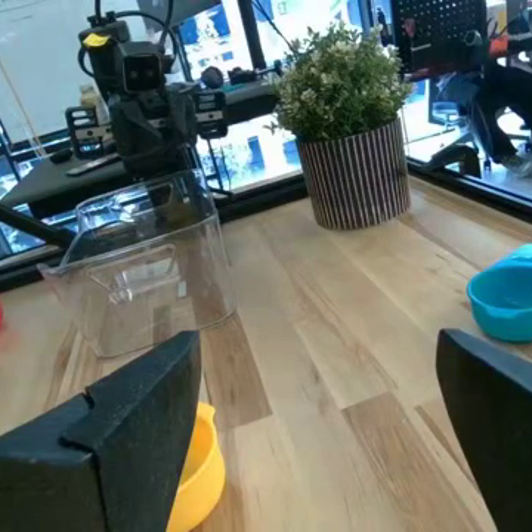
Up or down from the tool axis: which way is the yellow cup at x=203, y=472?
down
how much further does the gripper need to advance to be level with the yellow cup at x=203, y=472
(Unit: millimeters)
112 millimeters
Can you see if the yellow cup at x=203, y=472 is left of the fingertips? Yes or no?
yes
